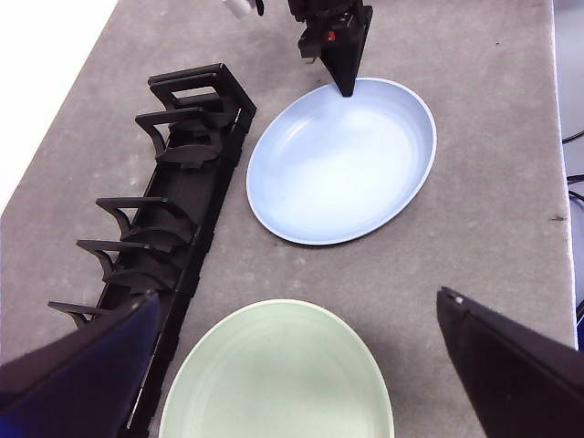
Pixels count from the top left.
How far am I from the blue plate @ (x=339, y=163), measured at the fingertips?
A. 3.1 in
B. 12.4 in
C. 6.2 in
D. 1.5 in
B

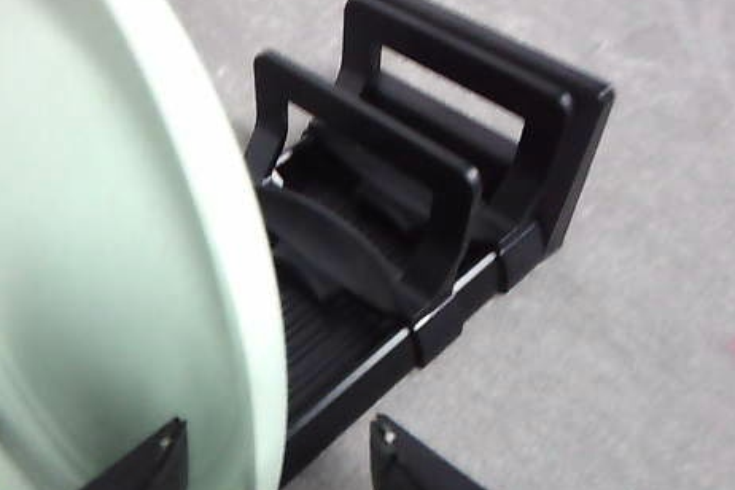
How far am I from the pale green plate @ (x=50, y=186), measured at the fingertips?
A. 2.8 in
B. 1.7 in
A

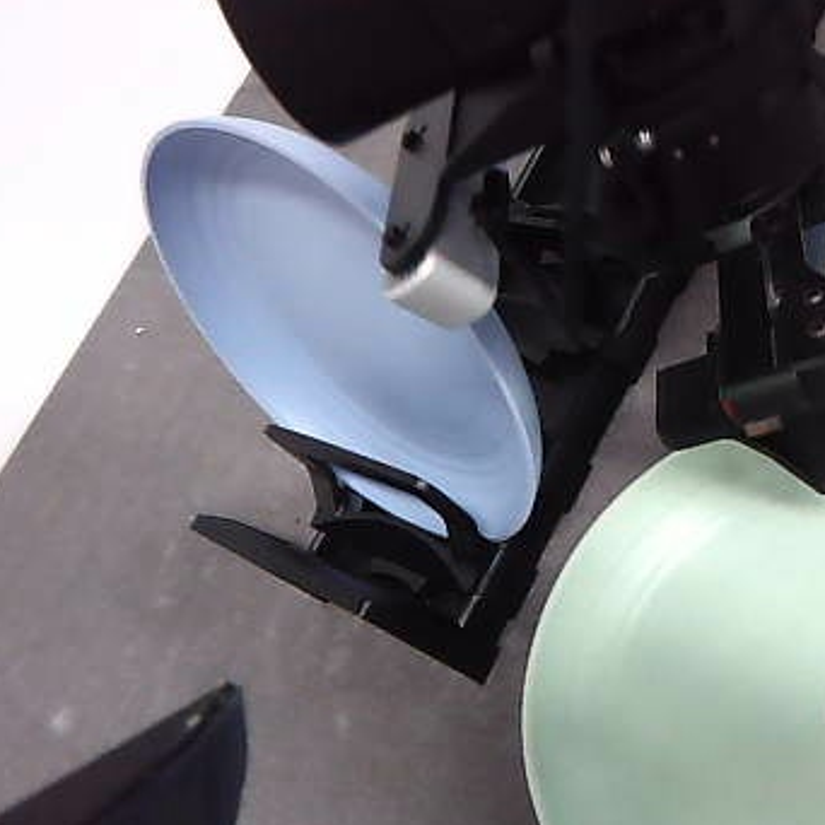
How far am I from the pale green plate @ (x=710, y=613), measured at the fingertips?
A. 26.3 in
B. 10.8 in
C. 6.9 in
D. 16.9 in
B

